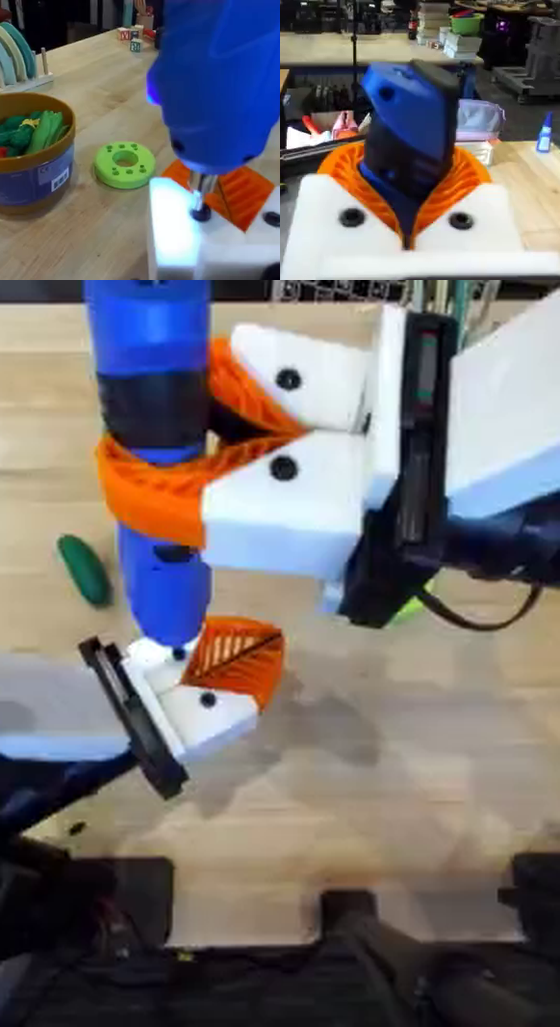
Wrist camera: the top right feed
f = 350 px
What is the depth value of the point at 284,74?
about 6.2 ft
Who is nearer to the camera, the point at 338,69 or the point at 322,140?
the point at 322,140
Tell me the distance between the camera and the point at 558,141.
about 9.6 ft
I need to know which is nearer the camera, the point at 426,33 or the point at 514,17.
the point at 426,33
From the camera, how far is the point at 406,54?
about 7.8 ft
